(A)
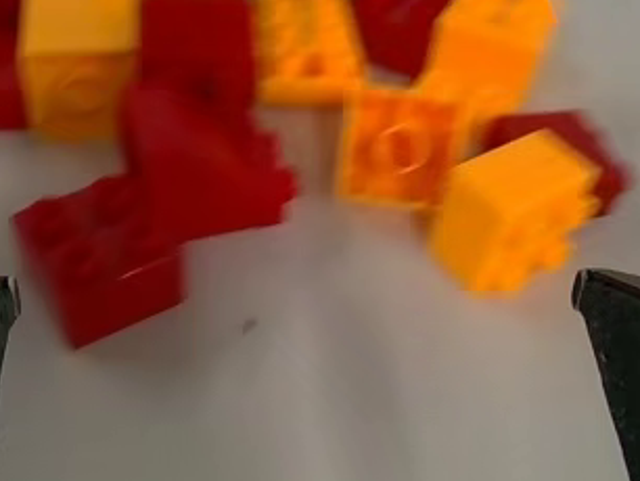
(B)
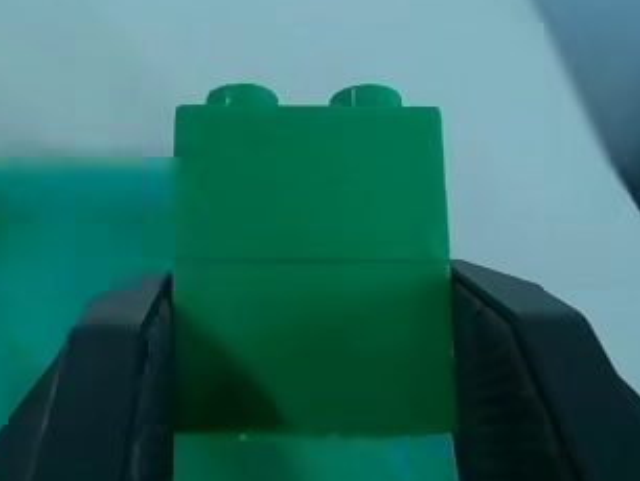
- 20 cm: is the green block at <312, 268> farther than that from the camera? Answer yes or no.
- No.
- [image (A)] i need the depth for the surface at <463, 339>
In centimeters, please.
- Approx. 19.5 cm.
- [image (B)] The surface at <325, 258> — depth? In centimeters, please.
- Approx. 9.0 cm.
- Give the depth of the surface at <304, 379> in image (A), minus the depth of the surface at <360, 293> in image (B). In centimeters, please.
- 9.6 cm.
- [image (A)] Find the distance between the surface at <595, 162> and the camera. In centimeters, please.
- Approx. 21.7 cm.
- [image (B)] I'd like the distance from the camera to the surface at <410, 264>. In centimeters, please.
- Approx. 9.1 cm.
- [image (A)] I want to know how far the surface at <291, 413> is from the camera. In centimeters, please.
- Approx. 17.9 cm.
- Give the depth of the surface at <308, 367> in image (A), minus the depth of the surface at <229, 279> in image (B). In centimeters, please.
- 9.9 cm.
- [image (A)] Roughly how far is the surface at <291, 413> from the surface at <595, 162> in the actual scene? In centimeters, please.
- Approx. 10.3 cm.
